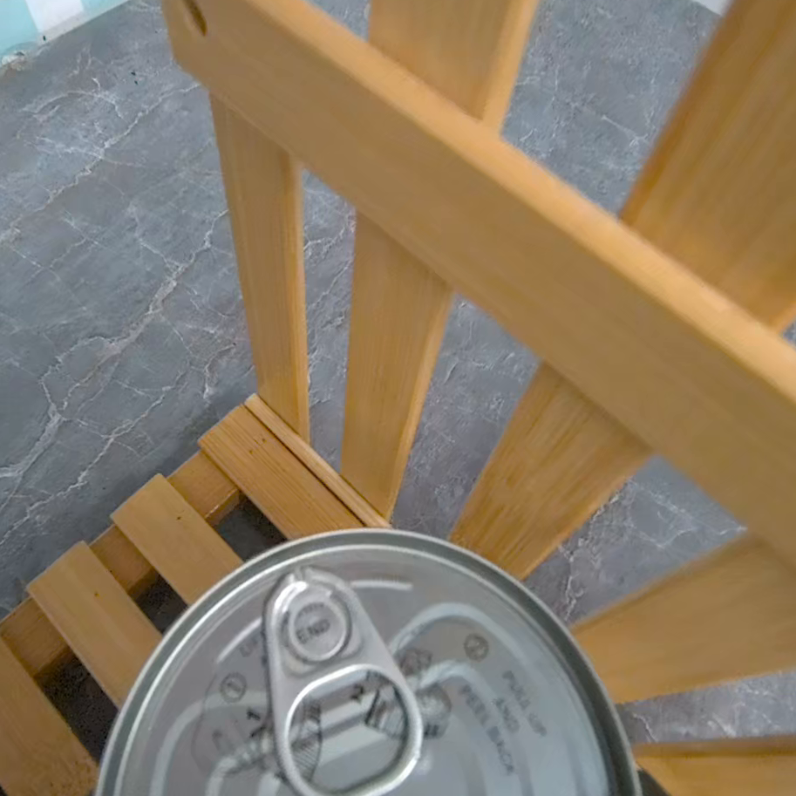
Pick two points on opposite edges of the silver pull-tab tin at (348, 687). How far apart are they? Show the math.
Real size ≈ 2.0 cm
Edges: (269, 694), (407, 682)
Size in pixels = sqrt((407 - 269)^2 + (694 - 682)^2) = 139 px
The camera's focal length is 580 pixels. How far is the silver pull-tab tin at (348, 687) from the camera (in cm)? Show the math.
Depth = focal length * real size / size in pixels = 580 * 2.0 / 139 = 8.3 cm
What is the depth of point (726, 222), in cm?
6.1
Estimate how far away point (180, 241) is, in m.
0.25
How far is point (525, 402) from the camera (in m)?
0.10
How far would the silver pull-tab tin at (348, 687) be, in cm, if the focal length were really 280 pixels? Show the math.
Depth = focal length * real size / size in pixels = 280 * 2.0 / 139 = 4.0 cm
